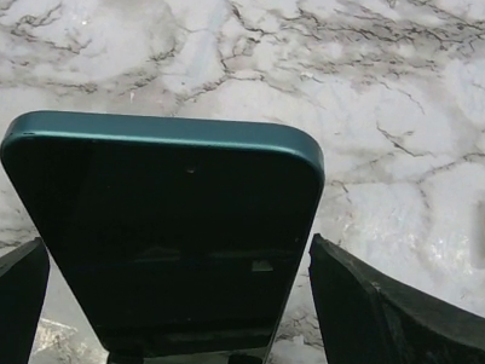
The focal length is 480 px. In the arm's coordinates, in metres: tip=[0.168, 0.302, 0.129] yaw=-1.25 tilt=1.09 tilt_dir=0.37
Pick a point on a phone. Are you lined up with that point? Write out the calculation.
Phone: pixel (173, 221)
Where the gripper would land if lowered straight down: (177, 254)
Gap right in the picture ~ 0.005 m
Gap up in the picture ~ 0.005 m
Picture right, in the arm's axes = (cos(yaw), sin(yaw)) = (cos(-1.25), sin(-1.25)) = (0.315, -0.949)
Picture up, in the arm's axes = (-sin(yaw), cos(yaw)) = (0.949, 0.315)
Move = gap right * picture right + gap up * picture up = 0.005 * (0.315, -0.949) + 0.005 * (0.949, 0.315) = (0.006, -0.003) m
Target = tip + move = (0.168, 0.302) + (0.006, -0.003) = (0.174, 0.299) m
Length of the move = sqrt(0.006**2 + (-0.003)**2) = 0.007 m
Lined up (within 0.02 m)? 0.007 < 0.02, so yes
